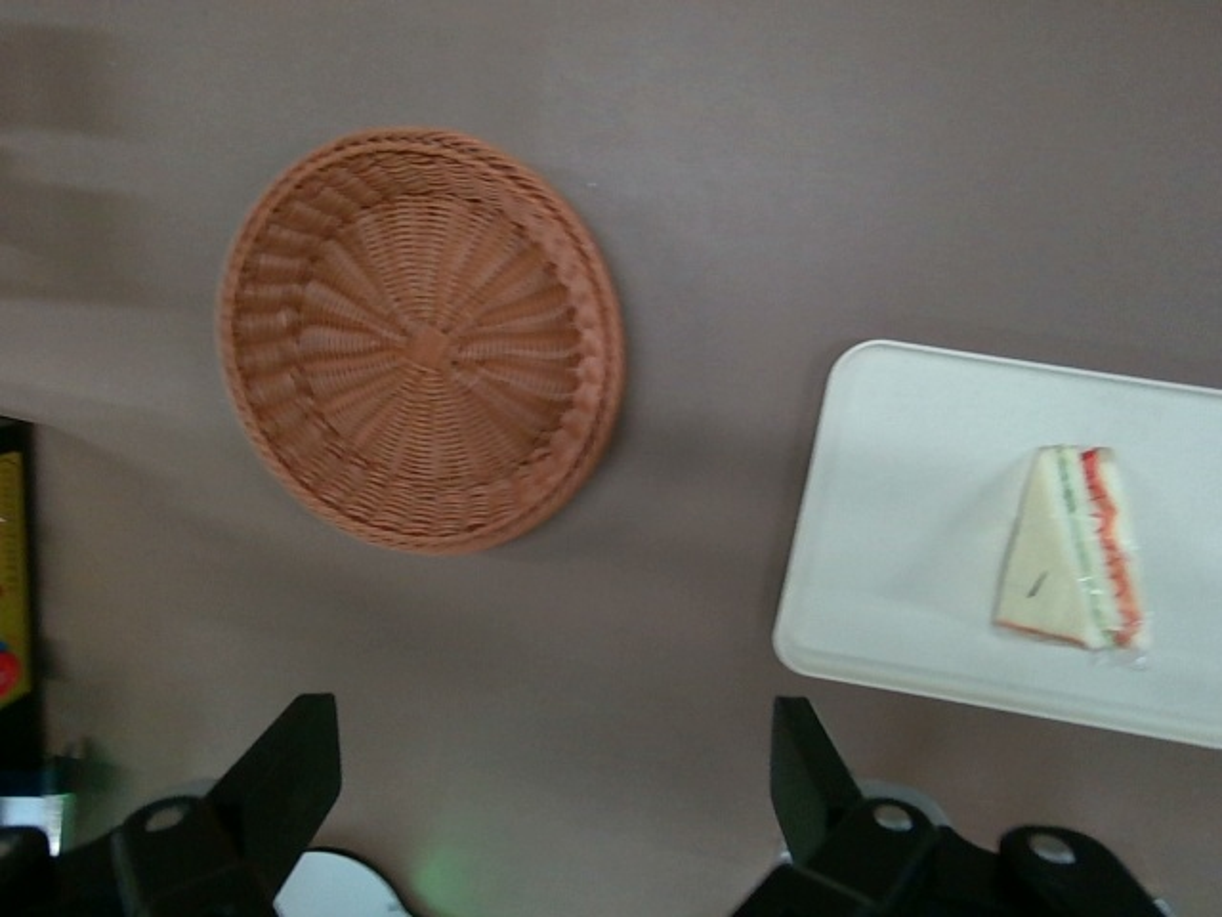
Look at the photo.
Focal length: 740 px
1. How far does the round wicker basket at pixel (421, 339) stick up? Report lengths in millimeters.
approx. 60 mm
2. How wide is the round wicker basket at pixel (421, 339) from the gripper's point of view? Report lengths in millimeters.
approx. 290 mm
